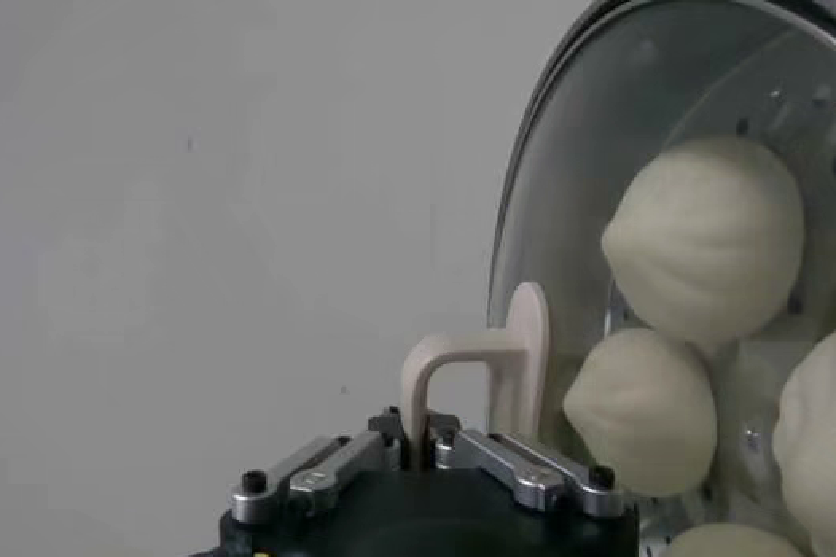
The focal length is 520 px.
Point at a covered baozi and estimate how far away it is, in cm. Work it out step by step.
Location: (703, 239)
Opposite edges: (660, 331), (760, 145)
Size in the image = √((760 - 660)² + (331 - 145)²) = 211 px
Physical size ≈ 7.3 cm
Depth = focal length · physical size / size in the image = 520 · 7.3 / 211 = 18.0 cm
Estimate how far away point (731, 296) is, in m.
0.175
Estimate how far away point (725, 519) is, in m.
0.221
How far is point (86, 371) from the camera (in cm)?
48.9
